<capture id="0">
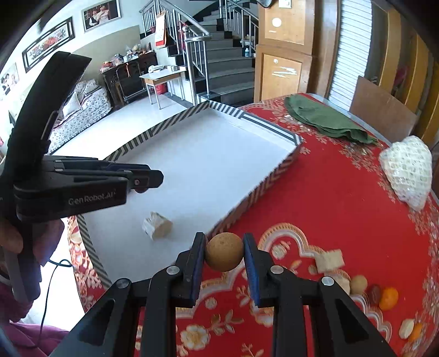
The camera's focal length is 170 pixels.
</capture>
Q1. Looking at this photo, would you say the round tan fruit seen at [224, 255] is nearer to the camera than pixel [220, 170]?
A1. Yes.

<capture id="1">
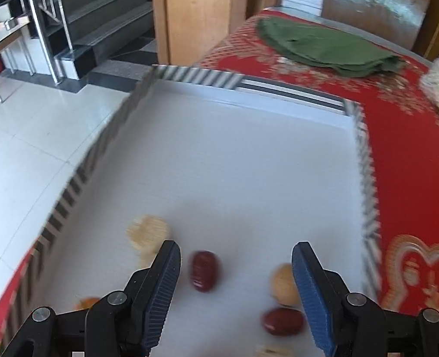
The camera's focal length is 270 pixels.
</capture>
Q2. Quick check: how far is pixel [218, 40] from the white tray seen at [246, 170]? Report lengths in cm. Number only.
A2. 95.4

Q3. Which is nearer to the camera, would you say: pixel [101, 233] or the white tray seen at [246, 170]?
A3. pixel [101, 233]

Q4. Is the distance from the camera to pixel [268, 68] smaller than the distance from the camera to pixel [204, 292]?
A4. No.

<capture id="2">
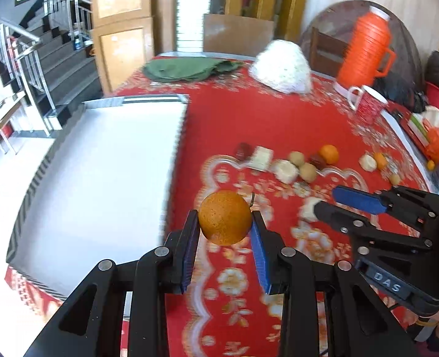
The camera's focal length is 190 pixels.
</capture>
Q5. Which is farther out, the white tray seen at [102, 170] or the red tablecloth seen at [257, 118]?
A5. red tablecloth

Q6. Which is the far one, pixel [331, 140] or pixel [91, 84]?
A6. pixel [91, 84]

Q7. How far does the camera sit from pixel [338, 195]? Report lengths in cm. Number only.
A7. 16.3

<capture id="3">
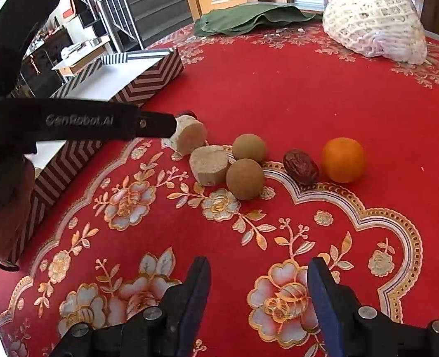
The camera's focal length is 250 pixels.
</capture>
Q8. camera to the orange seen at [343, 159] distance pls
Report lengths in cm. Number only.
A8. 15.0

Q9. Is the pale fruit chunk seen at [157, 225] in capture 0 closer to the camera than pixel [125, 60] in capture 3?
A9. Yes.

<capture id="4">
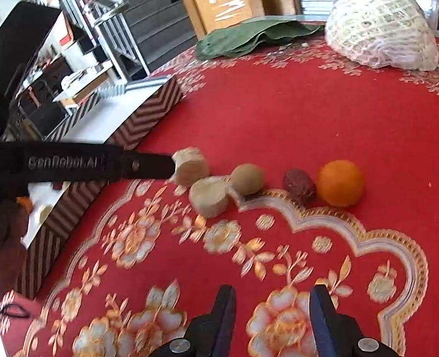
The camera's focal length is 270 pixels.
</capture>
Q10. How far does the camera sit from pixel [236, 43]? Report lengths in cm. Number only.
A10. 44.8

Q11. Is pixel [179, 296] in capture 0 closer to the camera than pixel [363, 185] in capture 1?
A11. Yes.

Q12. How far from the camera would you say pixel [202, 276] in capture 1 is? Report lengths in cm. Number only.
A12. 15.8

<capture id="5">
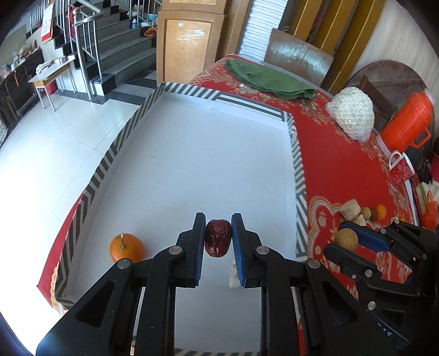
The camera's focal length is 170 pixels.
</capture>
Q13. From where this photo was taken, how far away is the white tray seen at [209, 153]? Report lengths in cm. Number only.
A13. 21.7

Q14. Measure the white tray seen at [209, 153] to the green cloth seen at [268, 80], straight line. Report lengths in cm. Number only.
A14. 29.0

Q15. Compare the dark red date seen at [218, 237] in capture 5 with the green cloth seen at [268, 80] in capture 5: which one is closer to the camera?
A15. dark red date

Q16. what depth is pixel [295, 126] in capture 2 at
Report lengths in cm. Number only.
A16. 33.5

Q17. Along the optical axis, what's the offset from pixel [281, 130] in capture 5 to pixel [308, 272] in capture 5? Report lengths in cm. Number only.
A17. -20.8

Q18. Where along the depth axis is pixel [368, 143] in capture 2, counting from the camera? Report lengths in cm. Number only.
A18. 33.7

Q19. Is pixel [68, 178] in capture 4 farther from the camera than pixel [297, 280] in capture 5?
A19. Yes.

